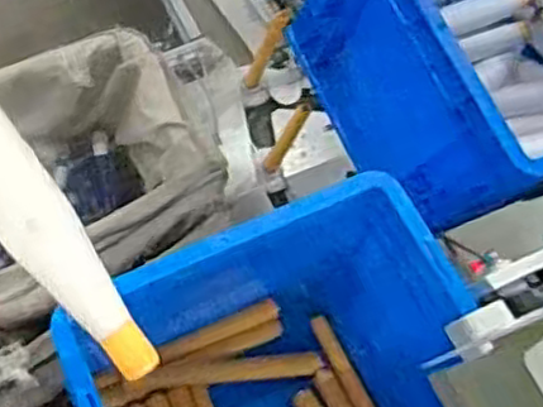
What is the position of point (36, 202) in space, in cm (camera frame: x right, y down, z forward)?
(-10.5, 0.0, 36.2)

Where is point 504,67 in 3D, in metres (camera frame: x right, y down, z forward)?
(0.249, -0.153, 0.984)

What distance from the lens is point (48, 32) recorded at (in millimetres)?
1570

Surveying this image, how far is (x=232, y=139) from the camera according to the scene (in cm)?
131.0

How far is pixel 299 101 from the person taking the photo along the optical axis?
4.340ft

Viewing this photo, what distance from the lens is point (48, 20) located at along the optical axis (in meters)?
1.57

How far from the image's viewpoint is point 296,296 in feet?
2.94

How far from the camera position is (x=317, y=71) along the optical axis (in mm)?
989

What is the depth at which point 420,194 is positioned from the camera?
2.869 feet

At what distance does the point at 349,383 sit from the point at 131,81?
0.54 metres

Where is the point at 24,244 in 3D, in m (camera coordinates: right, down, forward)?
(-0.109, 0.019, 0.358)

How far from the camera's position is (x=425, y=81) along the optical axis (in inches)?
31.90

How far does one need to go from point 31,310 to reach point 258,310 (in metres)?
0.34

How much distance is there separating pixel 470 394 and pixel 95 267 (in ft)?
0.66

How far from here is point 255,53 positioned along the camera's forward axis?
1288 mm

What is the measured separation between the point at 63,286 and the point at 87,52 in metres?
0.87
